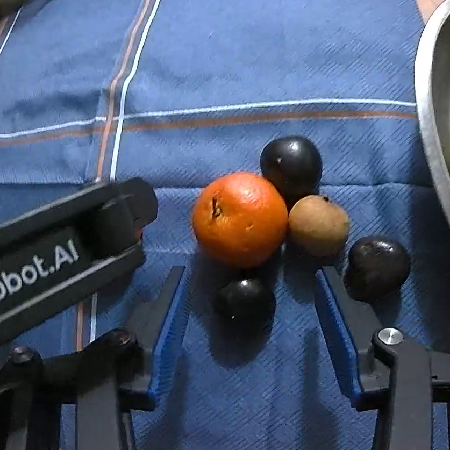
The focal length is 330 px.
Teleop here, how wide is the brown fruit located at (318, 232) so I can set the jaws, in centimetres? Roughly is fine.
About 3 cm
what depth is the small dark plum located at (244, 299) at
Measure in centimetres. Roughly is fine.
About 13 cm
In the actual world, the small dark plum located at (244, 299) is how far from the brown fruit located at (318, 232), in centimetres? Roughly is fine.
About 4 cm
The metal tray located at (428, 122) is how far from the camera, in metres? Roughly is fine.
About 0.12 m
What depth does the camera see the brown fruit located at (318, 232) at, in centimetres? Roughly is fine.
About 13 cm
